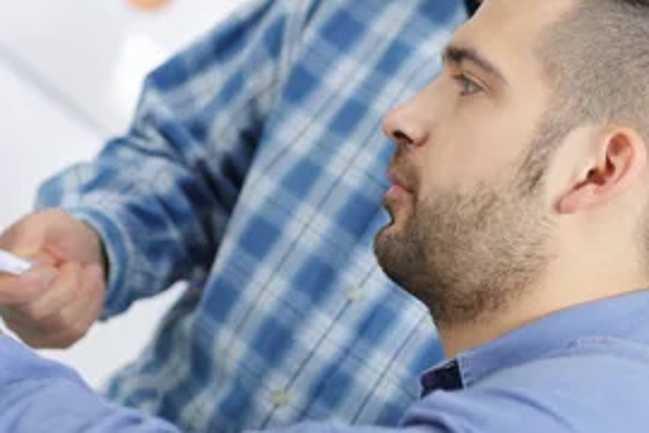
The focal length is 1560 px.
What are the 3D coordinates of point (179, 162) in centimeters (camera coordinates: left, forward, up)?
(13, 142, 5)

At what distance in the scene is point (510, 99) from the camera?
93 cm

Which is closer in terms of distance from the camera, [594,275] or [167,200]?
[594,275]

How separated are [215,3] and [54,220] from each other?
1.03 meters

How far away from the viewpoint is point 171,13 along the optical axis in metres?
2.19

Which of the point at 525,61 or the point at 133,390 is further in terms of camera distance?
the point at 133,390

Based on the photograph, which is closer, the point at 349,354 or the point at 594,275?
the point at 594,275

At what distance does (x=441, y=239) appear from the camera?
93 cm

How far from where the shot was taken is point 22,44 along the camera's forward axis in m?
2.18

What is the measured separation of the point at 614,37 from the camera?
941 mm

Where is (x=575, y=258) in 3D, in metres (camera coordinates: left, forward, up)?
(-0.14, 0.91, -0.02)

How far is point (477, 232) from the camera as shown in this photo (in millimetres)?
919

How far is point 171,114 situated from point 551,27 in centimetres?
55

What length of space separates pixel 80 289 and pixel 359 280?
0.22 meters

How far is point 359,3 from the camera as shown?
1.39m

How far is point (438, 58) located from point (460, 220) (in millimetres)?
450

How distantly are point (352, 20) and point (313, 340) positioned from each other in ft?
1.00

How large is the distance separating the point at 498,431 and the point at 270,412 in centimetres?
53

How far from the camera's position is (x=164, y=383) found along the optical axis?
1.36 metres

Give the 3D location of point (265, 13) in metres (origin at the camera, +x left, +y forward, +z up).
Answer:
(0.06, 1.46, 0.19)

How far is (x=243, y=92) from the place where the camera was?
4.68 ft
